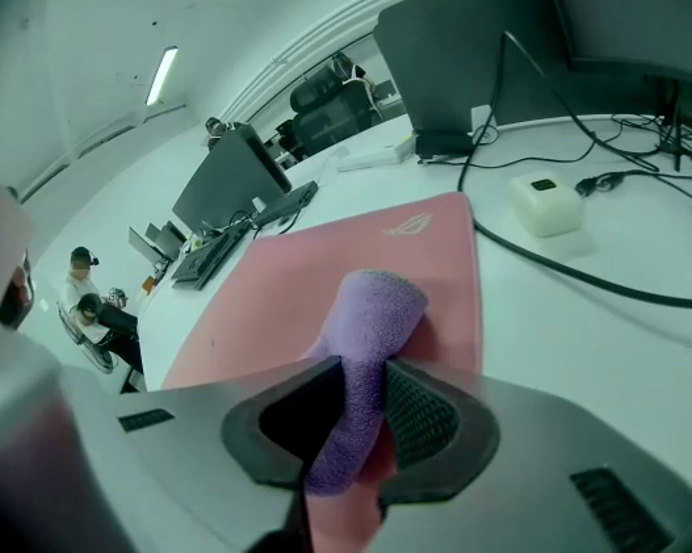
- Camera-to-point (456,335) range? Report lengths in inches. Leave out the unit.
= 4.5
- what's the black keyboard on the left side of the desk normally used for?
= It's used for typing into a computer.
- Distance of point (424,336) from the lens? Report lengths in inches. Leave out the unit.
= 5.0
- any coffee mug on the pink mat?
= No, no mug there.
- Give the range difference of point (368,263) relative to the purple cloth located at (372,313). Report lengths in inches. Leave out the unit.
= 3.7
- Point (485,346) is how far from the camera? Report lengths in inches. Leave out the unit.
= 4.0
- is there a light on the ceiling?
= Yes, a lit strip light.
